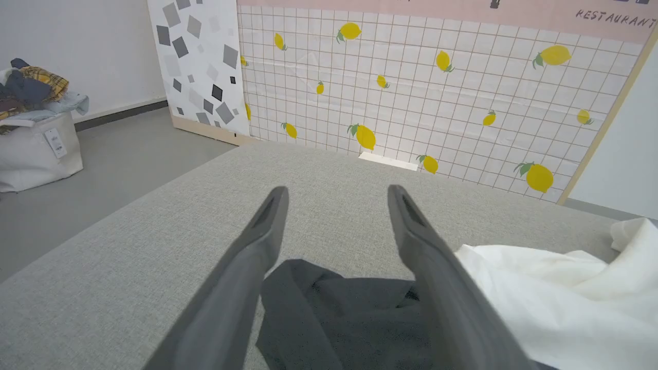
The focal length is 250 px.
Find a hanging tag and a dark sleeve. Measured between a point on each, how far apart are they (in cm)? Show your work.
Hanging tag: at (53, 143), depth ≈ 88.5 cm
Dark sleeve: at (333, 319), depth ≈ 20.5 cm
Difference across the image ≈ 102.9 cm
Depth difference = 88.5 − 20.5 = 68.0 cm
Straight-line distance = √(difference across the image² + depth difference²) = √(102.9² + 68.0²) = 123.3 cm
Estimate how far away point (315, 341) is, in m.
0.18
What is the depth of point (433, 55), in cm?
74.3
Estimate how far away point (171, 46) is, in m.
1.12
